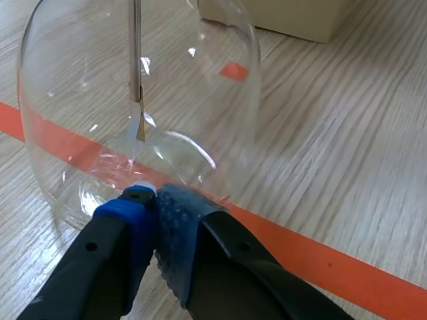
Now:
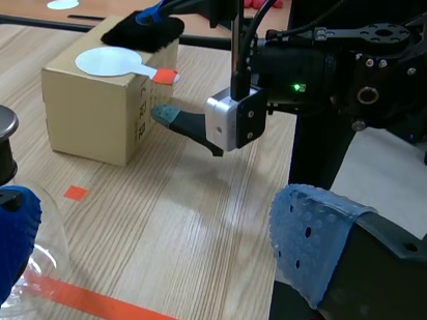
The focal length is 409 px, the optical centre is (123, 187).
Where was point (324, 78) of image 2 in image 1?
out of view
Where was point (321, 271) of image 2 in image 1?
on the gripper
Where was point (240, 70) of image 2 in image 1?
out of view
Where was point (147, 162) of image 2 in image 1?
[365, 40]
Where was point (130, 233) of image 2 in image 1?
[349, 139]
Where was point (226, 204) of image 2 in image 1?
out of view
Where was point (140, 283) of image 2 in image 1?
[383, 228]
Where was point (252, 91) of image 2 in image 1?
out of view
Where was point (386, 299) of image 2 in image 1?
on the gripper
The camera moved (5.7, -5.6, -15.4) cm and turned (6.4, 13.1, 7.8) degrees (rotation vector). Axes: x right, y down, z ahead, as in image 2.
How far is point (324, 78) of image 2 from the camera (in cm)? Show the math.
Match in image 1: out of view, so can't triangulate
Depth ≈ 31.9 cm
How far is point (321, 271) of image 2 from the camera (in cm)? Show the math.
Match in image 1: it moves with the camera, so can't triangulate
Depth ≈ 10.2 cm
